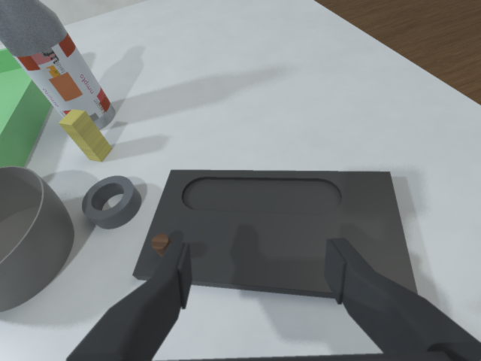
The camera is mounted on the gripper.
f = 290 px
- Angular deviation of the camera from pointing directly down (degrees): 39 deg
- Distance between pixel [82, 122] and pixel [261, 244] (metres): 0.23 m
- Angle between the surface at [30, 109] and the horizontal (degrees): 90 deg
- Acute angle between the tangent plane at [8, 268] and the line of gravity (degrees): 2 deg
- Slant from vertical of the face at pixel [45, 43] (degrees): 0 deg
